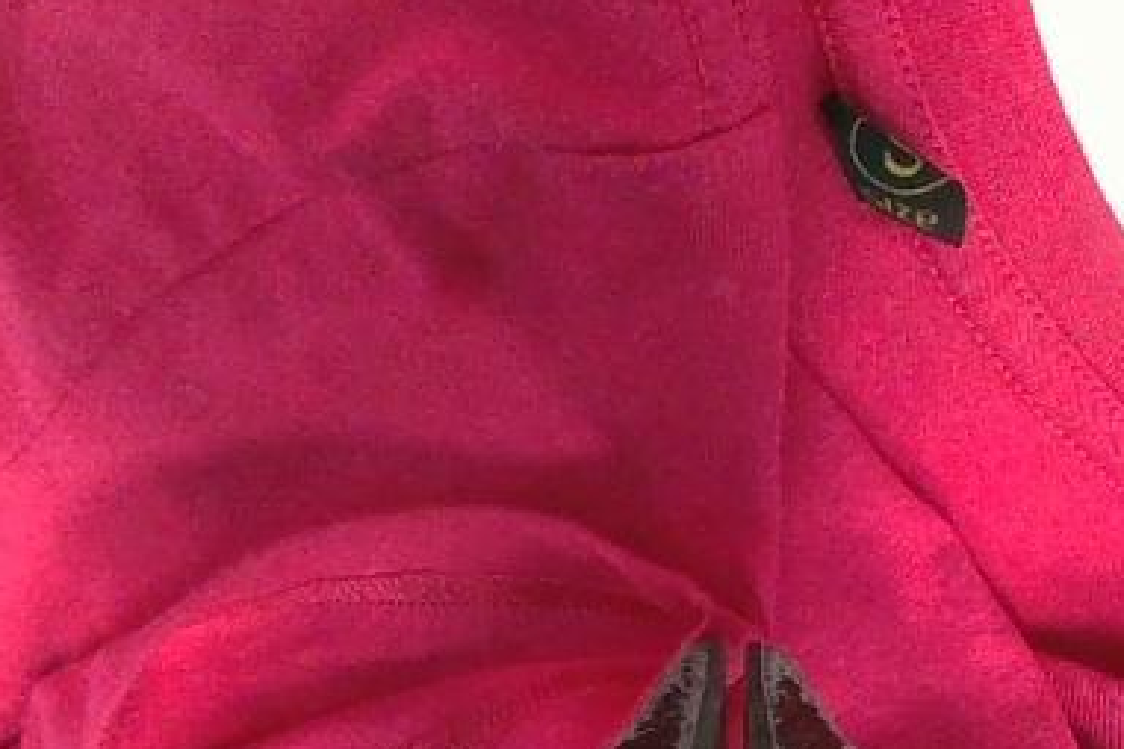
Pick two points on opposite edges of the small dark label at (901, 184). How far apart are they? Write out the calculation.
Actual size: about 1.9 cm
Edges: (830, 133), (964, 230)
Size in pixels = sqrt((964 - 830)^2 + (230 - 133)^2) = 165 px
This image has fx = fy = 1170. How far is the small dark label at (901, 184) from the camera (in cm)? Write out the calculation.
Distance from the camera = focal length * actual size / size in pixels = 1170 * 1.9 / 165 = 13.5 cm
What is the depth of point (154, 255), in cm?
15.5
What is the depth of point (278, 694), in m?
0.187
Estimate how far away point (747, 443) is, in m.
0.152
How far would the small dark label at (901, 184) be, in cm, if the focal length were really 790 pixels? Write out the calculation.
Distance from the camera = focal length * actual size / size in pixels = 790 * 1.9 / 165 = 9.1 cm
